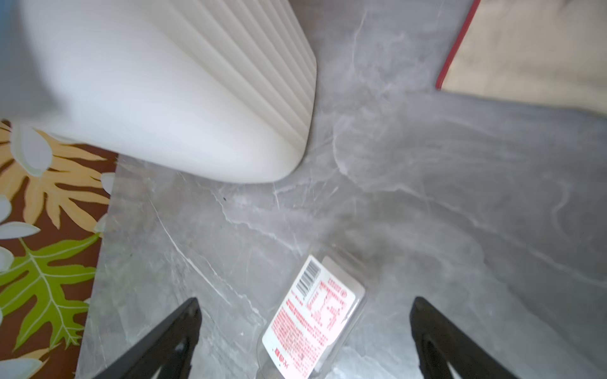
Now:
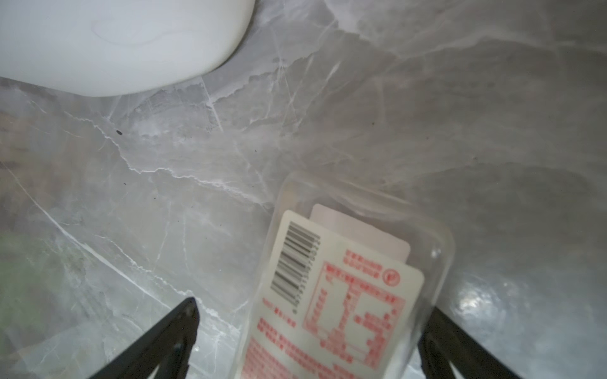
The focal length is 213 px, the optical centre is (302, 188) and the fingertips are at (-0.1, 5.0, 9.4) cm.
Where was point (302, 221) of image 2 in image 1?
[315, 261]
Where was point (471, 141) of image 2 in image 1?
[392, 234]
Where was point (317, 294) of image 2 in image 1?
[314, 293]
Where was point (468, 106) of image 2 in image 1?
[391, 218]
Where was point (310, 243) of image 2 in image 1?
[316, 271]
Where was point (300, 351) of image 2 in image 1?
[302, 317]
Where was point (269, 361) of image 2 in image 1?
[287, 319]
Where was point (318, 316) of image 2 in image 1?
[312, 303]
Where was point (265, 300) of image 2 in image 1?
[292, 291]
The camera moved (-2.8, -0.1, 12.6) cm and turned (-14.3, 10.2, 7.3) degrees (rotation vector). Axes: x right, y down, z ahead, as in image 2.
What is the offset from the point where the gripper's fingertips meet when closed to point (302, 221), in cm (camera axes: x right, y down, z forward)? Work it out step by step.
Same point in image 1: (315, 261)
Lens distortion: small, but non-square pixels can throw off triangulation
Depth by eye: about 7.9 cm
Right of the camera = (x - centre x) * depth / focal length = (302 - 302) * 7.9 / 213 = 0.0 cm
Down from the camera = (y - centre y) * depth / focal length = (221 - 188) * 7.9 / 213 = 1.2 cm
From the fingertips = (right, down, depth) - fingertips = (0.0, 1.2, 7.9) - (-0.1, 5.0, 9.4) = (0.1, -3.8, -1.5) cm
Would closing now pinch that exact spot? no
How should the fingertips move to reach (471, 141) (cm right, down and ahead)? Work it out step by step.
Same point in image 1: (392, 234)
Lens distortion: small
Corrected for the turn = (392, 234) rotated by (14.3, -10.2, -7.3) degrees = (350, 171)
Shift in x = 350 - 471 = -121 px
Pixels from centre = 350 - 302 = 48 px
Depth = (focal length * move right - pixels from centre * move ahead) / shift = (213 * (-2.8) - 48 * 12.6) / (-121) = (-596.4 - 604.8) / (-121) = -1201.2 / (-121) = 9.9 cm
Right of the camera = (x - centre x) * depth / focal length = (471 - 302) * 9.9 / 213 = 7.9 cm
Down from the camera = (y - centre y) * depth / focal length = (141 - 188) * 9.9 / 213 = -2.2 cm
From the fingertips = (right, down, depth) - fingertips = (7.9, -2.2, 9.9) - (-0.1, 5.0, 9.4) = (8.0, -7.2, 0.5) cm
Would closing now pinch that exact spot? no
